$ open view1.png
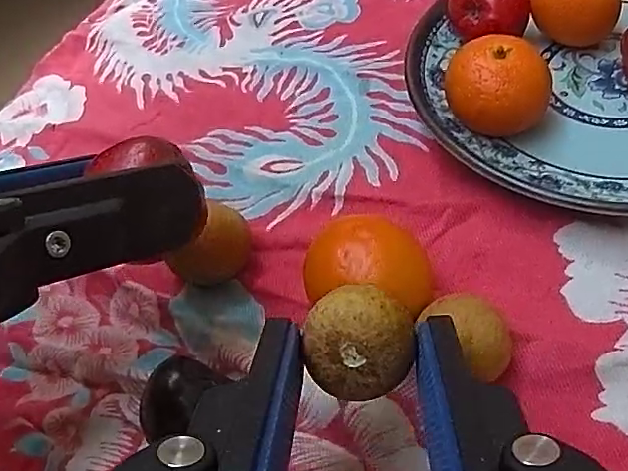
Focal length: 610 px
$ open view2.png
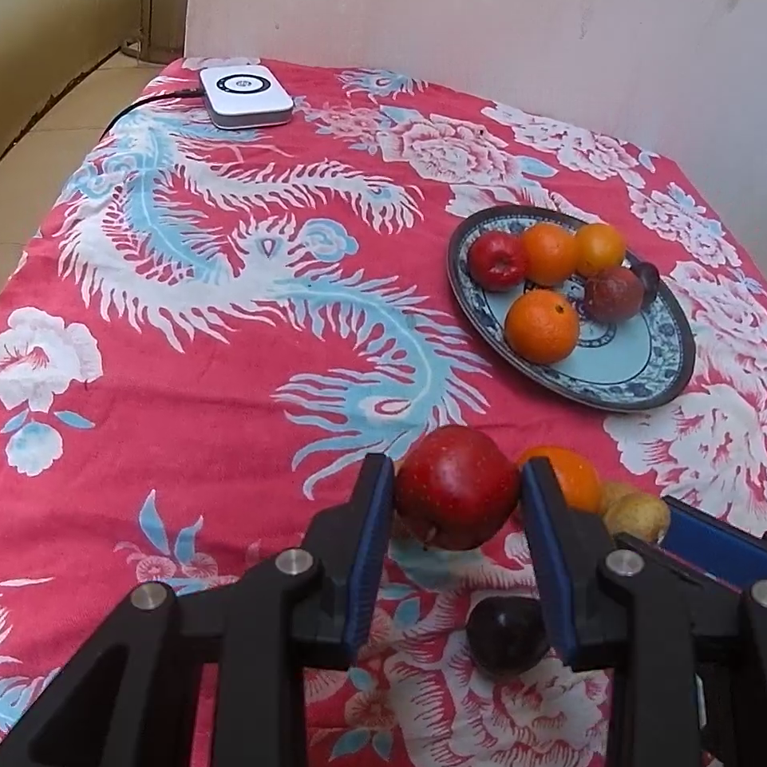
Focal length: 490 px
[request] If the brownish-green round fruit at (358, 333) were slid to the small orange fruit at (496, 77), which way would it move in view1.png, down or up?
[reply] Up
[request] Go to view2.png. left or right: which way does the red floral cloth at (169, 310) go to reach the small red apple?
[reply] Right
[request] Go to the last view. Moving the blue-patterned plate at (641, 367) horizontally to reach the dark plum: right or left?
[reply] Left
